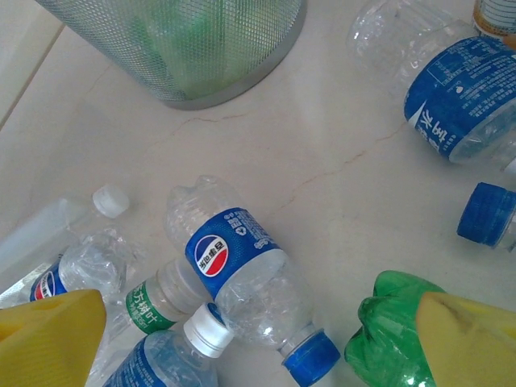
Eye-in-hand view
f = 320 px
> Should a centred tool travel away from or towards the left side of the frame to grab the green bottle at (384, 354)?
Away from
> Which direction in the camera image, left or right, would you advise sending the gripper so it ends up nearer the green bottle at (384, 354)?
Right
